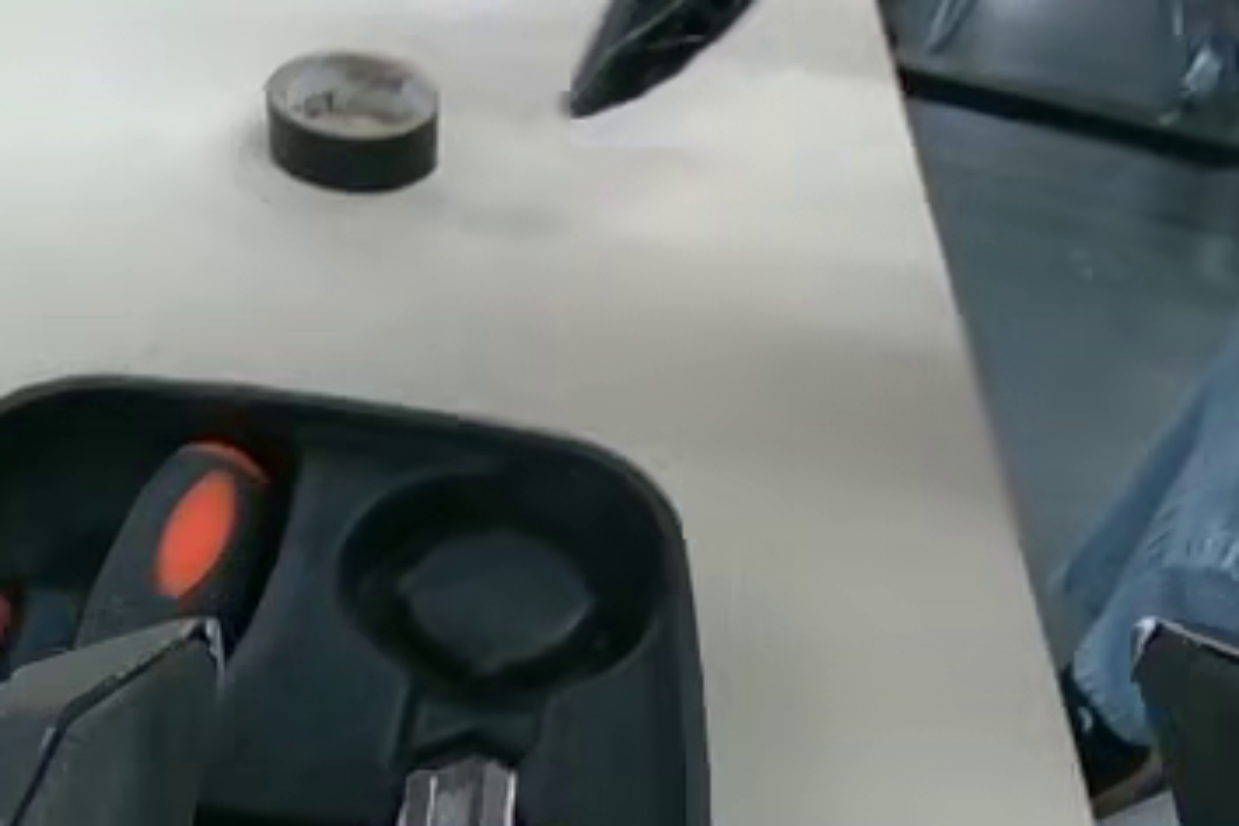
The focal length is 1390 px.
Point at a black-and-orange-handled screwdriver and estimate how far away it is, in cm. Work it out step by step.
Position in the image: (187, 558)
Edge pixels: (121, 532), (261, 579)
Apparent size = √((261 − 121)² + (579 − 532)²) = 148 px
Actual size ≈ 2.6 cm
Depth = focal length × actual size / apparent size = 1390 × 2.6 / 148 = 24.4 cm
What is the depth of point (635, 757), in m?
0.223
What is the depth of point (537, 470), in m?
0.275
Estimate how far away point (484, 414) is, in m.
0.318
